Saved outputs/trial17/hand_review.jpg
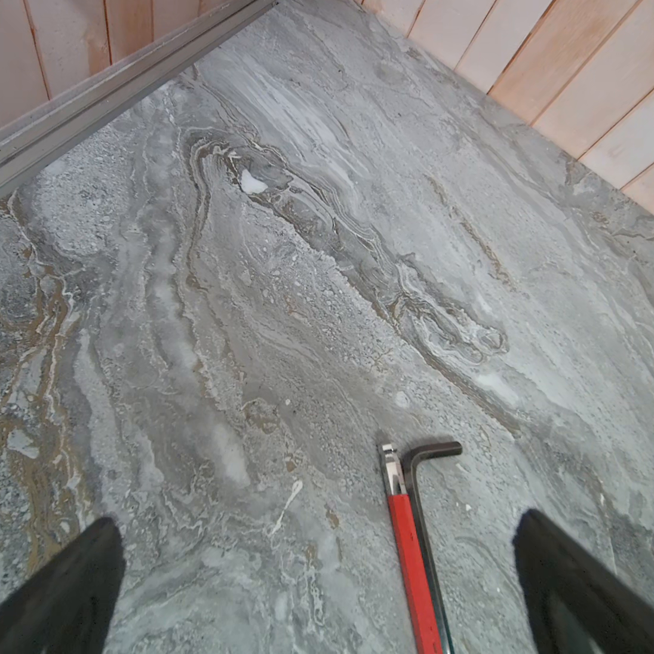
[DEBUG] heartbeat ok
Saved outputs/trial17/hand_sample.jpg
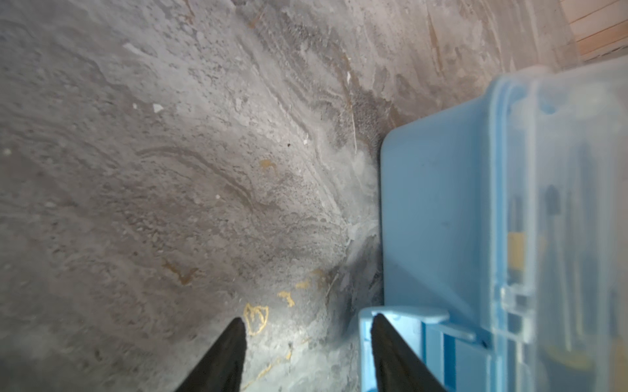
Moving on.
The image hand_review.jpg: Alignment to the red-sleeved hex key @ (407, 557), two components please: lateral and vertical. Adjust 50 millimeters to the right and 122 millimeters down.
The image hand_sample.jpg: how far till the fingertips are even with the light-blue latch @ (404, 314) 18 millimeters ahead.
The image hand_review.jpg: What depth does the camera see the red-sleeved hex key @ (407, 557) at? Approximately 217 millimeters.
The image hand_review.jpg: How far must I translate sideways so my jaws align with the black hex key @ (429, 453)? Approximately 71 millimeters to the right.
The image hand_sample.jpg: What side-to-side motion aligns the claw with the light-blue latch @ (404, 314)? It comes to 52 millimeters to the right.
